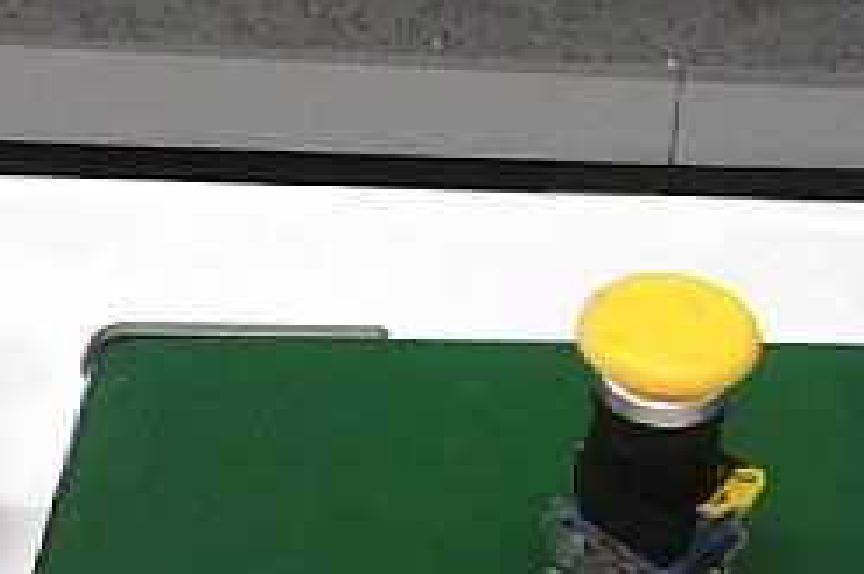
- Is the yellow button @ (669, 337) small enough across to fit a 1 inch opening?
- no
